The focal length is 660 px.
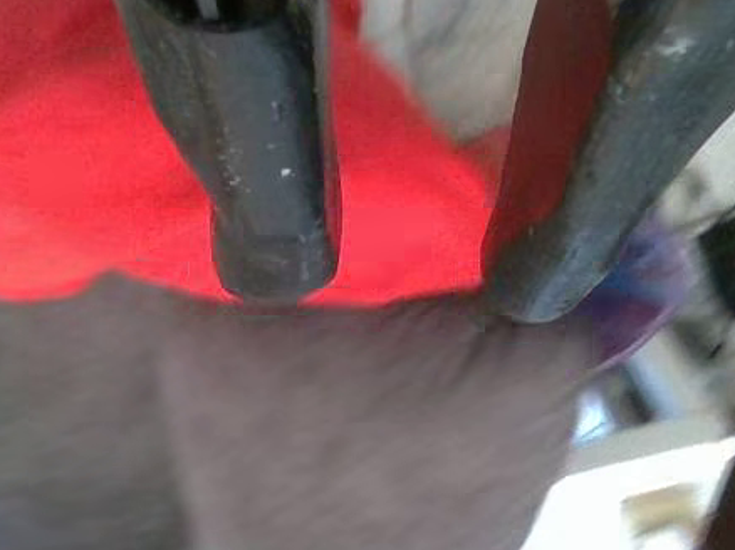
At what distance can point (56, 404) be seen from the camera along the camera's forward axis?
484 millimetres

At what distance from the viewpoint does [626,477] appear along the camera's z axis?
2.864 ft

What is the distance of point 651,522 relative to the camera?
892mm

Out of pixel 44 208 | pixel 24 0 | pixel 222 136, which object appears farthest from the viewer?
pixel 24 0

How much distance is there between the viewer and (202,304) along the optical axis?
16.14 inches

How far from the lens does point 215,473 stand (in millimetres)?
473

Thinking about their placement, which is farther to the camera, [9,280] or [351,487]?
[351,487]

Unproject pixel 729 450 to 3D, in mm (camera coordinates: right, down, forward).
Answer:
(493, 240, 896)

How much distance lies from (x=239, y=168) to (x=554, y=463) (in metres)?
0.40

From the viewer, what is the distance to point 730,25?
60mm

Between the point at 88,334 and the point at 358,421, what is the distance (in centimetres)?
21.0

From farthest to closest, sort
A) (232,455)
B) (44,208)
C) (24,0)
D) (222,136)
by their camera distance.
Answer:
(232,455), (24,0), (44,208), (222,136)

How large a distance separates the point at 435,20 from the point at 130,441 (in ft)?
1.87

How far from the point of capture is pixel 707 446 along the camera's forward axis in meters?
0.88

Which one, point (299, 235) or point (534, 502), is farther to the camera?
point (534, 502)

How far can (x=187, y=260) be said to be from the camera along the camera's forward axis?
1.122ft

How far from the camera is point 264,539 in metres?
0.50

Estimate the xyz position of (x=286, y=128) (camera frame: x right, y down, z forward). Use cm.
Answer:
(-0.7, -1.3, 6.1)

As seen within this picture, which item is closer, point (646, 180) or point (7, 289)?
point (646, 180)

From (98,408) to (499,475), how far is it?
300mm

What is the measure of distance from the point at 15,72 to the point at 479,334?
10.90 inches

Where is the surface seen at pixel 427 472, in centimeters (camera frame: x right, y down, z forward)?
(3.6, 12.0, 39.8)

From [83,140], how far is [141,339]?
0.19 metres
